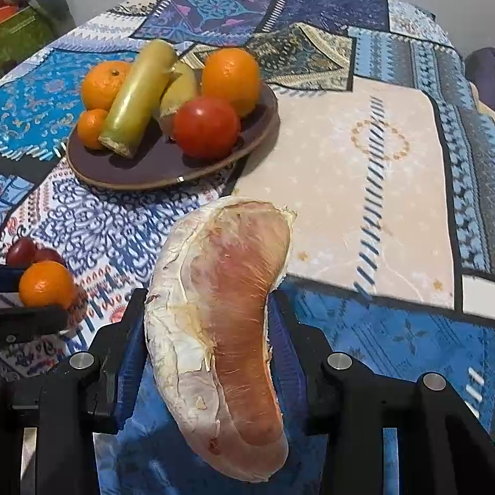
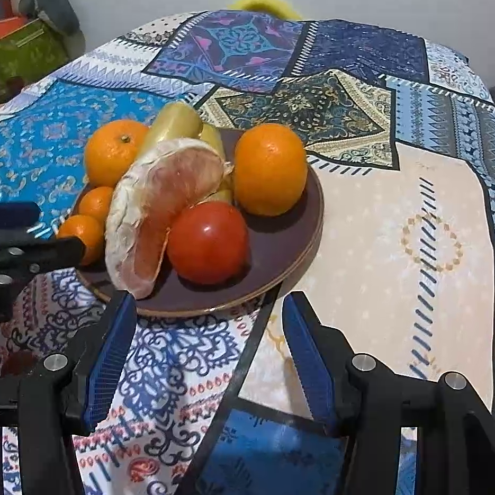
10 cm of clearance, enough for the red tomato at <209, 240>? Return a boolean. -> true
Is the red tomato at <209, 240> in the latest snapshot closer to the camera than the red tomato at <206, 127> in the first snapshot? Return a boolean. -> true
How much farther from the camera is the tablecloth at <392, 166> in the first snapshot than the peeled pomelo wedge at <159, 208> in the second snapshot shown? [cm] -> 3.5 cm
